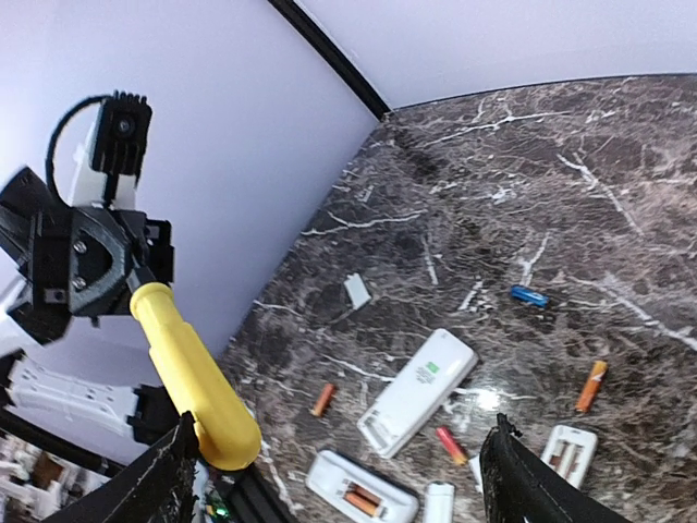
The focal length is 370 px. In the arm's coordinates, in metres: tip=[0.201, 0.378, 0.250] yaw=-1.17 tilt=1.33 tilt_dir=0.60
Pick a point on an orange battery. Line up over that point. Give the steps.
Orange battery: pixel (599, 371)
Spot straight below the gripper: (535, 501)
Offset right in the image ≈ 0.080 m
Offset up in the image ≈ 0.082 m
Image right, in the arm's axes = (cos(yaw), sin(yaw)) = (cos(-1.17), sin(-1.17)) = (0.390, -0.921)
Image up, in the arm's axes = (-sin(yaw), cos(yaw)) = (0.921, 0.390)
Move = offset right * image right + offset up * image up = 0.080 * (0.390, -0.921) + 0.082 * (0.921, 0.390) = (0.107, -0.042) m
New position = tip + move = (0.201, 0.378) + (0.107, -0.042) = (0.308, 0.336) m
Distance to move = sqrt(0.107^2 + (-0.042)^2) = 0.115 m
Lined up before the move (within 0.02 m)? 0.115 >= 0.02, so no
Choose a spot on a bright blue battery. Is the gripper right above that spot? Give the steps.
Bright blue battery: pixel (521, 293)
Spot straight below the gripper: (535, 501)
Offset right in the image ≈ 0.041 m (measured in the arm's xy plane; from this camera angle, the point appears left of the landing spot)
Offset up in the image ≈ 0.190 m
Image right, in the arm's axes = (cos(yaw), sin(yaw)) = (cos(-1.17), sin(-1.17)) = (0.390, -0.921)
Image up, in the arm's axes = (-sin(yaw), cos(yaw)) = (0.921, 0.390)
Move = offset right * image right + offset up * image up = 0.041 * (0.390, -0.921) + 0.190 * (0.921, 0.390) = (0.191, 0.036) m
New position = tip + move = (0.201, 0.378) + (0.191, 0.036) = (0.392, 0.414) m
Distance to move = sqrt(0.191^2 + 0.036^2) = 0.194 m
Lined up (within 0.02 m)? 0.194 >= 0.02, so no
